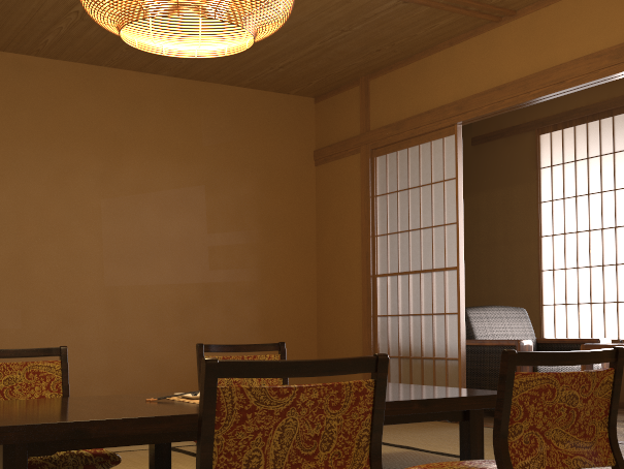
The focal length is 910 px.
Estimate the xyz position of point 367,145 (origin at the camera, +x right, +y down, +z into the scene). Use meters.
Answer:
(0.42, -0.66, 6.84)

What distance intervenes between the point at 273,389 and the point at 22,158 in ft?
15.4

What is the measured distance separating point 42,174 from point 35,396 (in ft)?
8.55

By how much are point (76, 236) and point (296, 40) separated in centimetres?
204

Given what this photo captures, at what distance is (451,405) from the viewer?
3277 mm

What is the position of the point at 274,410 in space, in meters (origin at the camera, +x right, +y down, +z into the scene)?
(-0.09, 0.41, 2.13)

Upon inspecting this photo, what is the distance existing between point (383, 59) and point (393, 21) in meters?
0.80

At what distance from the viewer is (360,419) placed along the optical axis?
7.40 ft

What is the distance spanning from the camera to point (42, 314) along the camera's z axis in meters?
6.31

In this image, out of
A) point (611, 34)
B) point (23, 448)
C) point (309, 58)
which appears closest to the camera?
point (23, 448)

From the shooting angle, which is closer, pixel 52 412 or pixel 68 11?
pixel 52 412

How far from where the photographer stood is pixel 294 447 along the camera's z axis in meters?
2.16

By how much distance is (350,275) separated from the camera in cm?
698

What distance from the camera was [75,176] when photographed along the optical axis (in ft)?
21.4

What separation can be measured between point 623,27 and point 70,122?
377 centimetres

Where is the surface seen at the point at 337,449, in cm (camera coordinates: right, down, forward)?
(6, 53, 222)

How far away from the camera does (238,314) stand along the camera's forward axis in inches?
277

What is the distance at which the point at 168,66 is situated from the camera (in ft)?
22.0

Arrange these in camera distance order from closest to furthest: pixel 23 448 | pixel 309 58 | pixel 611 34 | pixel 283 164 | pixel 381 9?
pixel 23 448
pixel 611 34
pixel 381 9
pixel 309 58
pixel 283 164

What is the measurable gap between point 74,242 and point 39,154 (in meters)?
0.64

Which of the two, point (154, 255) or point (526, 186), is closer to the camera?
point (154, 255)

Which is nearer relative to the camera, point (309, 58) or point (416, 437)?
point (416, 437)

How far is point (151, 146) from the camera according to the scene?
6.82 meters
